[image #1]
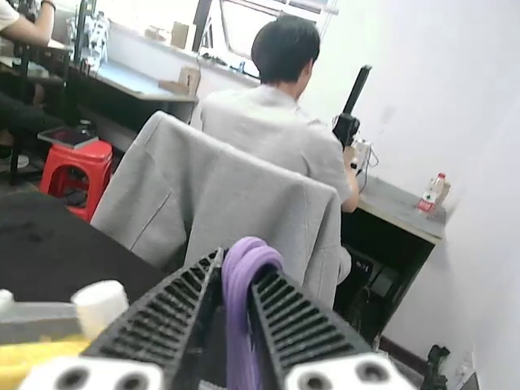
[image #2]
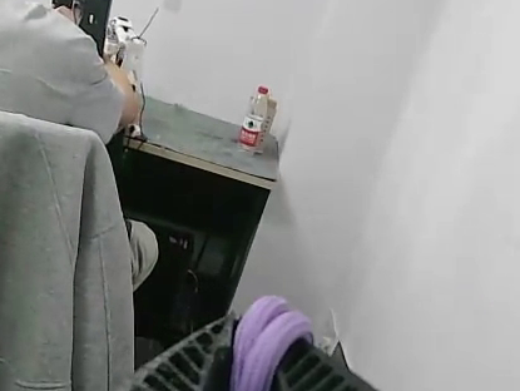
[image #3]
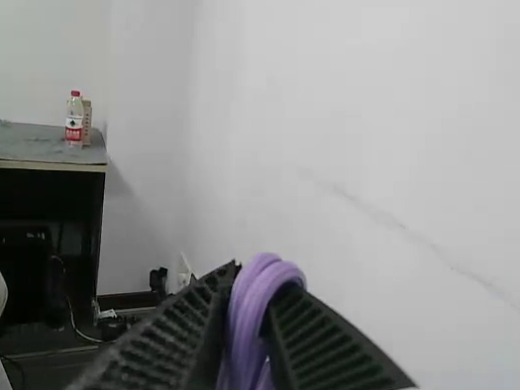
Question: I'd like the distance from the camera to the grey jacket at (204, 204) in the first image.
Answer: Approximately 0.84 m.

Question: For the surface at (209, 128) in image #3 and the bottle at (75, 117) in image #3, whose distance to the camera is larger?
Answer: The bottle at (75, 117) in image #3 is further away.

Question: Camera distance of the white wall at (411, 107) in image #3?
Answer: Looks like 0.64 m.

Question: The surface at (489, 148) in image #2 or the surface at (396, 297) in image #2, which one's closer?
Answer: Should be the surface at (489, 148) in image #2.

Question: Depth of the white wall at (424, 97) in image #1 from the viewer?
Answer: I'd estimate 1.96 m.

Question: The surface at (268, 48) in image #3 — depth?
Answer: The depth is 1.10 m.

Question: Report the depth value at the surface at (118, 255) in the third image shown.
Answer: Close to 2.04 m.

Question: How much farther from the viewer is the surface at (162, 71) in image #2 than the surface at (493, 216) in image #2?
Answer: 1.17 m more distance.

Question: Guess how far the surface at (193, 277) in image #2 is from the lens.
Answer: The camera is 2.10 m from the surface at (193, 277) in image #2.

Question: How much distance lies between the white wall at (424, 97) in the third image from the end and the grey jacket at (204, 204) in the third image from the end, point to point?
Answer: roughly 1.58 m

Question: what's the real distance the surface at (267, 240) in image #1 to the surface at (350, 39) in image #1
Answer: Roughly 1.62 m.

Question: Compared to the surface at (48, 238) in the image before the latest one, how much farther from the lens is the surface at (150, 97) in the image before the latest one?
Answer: Something like 1.45 m.

